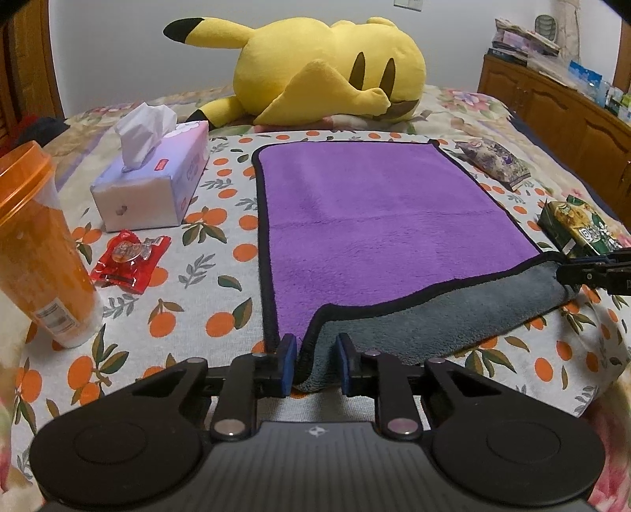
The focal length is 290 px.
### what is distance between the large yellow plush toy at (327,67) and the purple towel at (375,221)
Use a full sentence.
The distance separating the large yellow plush toy at (327,67) and the purple towel at (375,221) is roughly 28.5cm.

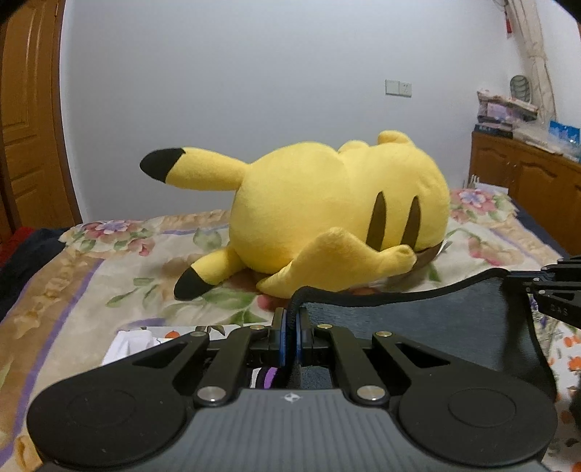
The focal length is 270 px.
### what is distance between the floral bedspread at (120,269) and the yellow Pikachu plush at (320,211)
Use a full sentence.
The distance separating the floral bedspread at (120,269) and the yellow Pikachu plush at (320,211) is roughly 42.2cm.

